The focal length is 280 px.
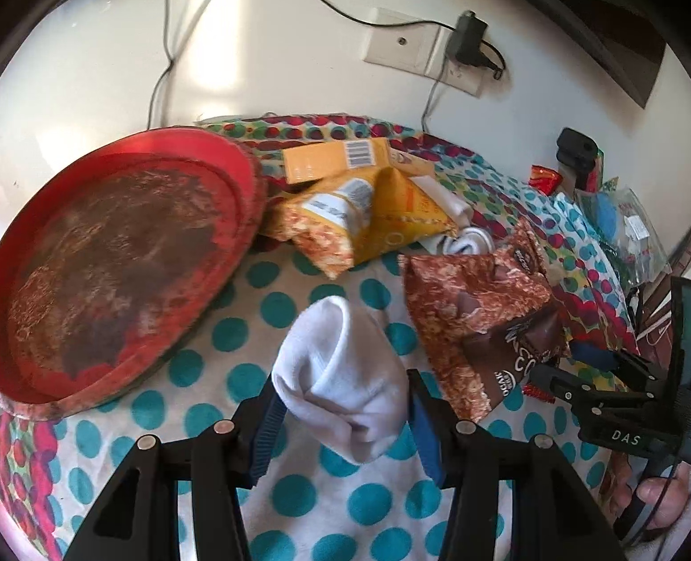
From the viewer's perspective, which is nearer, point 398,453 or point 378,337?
point 378,337

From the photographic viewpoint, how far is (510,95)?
0.29 meters

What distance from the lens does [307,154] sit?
19.9cm

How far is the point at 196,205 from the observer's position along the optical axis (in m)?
0.21

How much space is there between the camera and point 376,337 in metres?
0.09

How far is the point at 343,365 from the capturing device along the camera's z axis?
8.3 cm

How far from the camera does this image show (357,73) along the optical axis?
0.28 metres

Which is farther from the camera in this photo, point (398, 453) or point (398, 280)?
point (398, 280)

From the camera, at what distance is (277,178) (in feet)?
0.83

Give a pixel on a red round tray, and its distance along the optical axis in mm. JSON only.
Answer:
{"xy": [242, 170], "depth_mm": 219}

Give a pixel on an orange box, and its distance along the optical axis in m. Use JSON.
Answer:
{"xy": [331, 160], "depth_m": 0.202}

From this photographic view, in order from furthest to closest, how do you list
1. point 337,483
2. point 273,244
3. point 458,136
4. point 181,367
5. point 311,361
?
point 458,136, point 273,244, point 181,367, point 337,483, point 311,361

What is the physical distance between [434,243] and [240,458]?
0.19 m

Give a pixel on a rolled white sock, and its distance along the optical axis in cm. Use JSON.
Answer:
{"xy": [340, 372], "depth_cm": 8.3}

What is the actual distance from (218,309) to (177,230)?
91 mm

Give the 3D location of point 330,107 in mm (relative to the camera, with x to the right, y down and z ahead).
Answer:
(-20, -240, 323)

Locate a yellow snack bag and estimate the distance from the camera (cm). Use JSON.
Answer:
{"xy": [375, 215], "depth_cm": 17.4}

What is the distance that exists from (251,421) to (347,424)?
3.3 cm

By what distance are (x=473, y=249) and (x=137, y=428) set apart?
247 millimetres

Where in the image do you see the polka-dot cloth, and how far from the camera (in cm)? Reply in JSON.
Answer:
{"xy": [242, 341], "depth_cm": 15.1}

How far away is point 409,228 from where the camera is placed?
182 millimetres

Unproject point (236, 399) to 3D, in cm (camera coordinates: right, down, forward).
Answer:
(-5.9, 6.4, 13.0)
